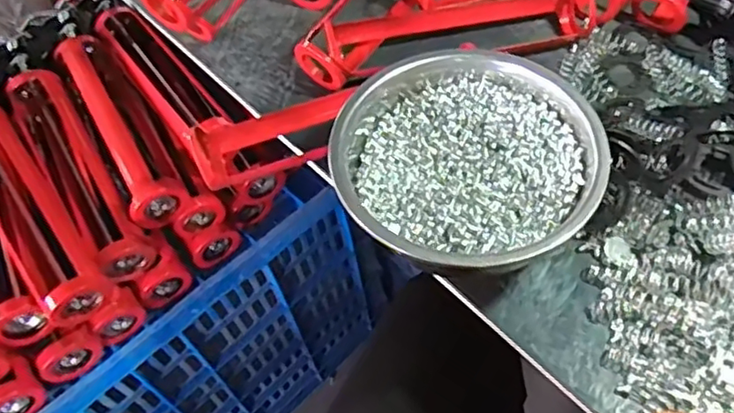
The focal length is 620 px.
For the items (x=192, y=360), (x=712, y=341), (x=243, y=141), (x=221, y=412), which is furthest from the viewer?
(x=221, y=412)

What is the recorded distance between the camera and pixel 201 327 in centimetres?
72.0

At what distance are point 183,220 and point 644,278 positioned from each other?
437 millimetres

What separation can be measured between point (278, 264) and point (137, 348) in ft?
0.56

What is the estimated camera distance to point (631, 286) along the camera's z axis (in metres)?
0.42

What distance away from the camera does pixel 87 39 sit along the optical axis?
701 millimetres

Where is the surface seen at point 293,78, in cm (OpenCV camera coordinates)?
(-6.8, -12.2, 58.5)

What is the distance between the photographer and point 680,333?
0.40 metres

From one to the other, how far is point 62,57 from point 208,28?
0.624 ft

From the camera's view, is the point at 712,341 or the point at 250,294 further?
the point at 250,294

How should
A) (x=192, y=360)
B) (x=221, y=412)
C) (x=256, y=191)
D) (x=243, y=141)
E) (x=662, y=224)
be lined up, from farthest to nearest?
1. (x=221, y=412)
2. (x=192, y=360)
3. (x=256, y=191)
4. (x=243, y=141)
5. (x=662, y=224)

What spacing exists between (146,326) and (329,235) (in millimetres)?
230

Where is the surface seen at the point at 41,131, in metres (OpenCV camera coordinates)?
(-0.360, -0.086, 0.716)

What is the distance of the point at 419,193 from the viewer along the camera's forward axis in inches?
17.45

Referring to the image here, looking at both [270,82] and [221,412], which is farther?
[221,412]

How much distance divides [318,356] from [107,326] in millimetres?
401

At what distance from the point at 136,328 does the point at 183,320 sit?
0.05 metres

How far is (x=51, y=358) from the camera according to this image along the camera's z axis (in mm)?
607

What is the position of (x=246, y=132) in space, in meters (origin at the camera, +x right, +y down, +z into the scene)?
(-0.103, -0.065, 0.543)

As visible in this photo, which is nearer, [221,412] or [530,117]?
[530,117]

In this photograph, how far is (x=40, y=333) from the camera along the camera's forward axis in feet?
1.98

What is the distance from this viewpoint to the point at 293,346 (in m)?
0.90

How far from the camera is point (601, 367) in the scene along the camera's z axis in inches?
15.77
